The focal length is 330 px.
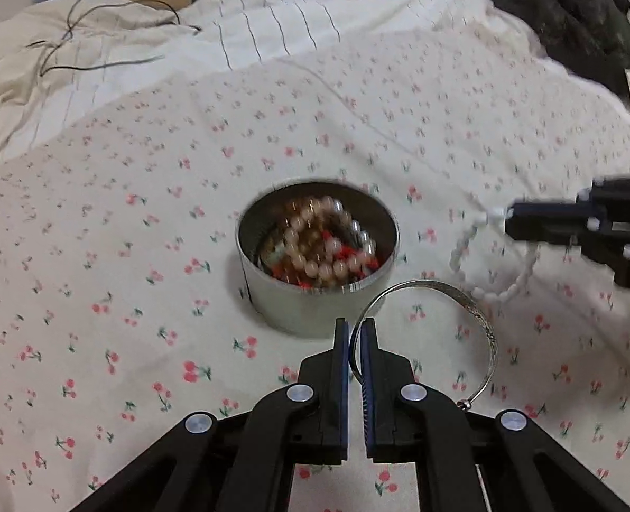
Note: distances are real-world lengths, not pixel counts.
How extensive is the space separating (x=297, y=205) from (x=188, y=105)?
0.26 meters

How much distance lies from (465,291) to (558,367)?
9.3 centimetres

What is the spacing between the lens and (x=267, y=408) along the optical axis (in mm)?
76

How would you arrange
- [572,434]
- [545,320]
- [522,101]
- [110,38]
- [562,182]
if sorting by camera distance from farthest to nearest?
1. [110,38]
2. [522,101]
3. [562,182]
4. [545,320]
5. [572,434]

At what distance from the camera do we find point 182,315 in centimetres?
19.7

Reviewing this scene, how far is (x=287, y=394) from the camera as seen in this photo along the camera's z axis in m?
0.08

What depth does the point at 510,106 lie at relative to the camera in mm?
370

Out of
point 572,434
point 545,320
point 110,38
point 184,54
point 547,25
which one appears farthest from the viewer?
point 547,25

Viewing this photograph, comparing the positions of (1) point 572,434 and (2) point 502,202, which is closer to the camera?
(1) point 572,434

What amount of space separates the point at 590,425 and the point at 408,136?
0.32m

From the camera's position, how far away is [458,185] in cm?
26.3

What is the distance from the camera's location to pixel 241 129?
328 millimetres

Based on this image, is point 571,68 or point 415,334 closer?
point 415,334

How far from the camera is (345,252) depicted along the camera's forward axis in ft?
0.65

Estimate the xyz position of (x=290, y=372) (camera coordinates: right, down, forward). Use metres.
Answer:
(-0.015, 0.067, 0.180)

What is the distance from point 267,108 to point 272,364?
28.8 cm

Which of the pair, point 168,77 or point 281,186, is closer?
point 281,186

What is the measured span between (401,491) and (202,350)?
141 mm

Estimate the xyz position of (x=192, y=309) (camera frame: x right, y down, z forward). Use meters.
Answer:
(-0.080, 0.035, 0.200)

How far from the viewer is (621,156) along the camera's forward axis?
1.092 feet

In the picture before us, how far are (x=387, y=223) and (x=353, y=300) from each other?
0.192ft

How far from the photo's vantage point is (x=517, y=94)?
15.65 inches

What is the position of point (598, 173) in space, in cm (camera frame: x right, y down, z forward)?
(36.9, -10.9, 29.8)
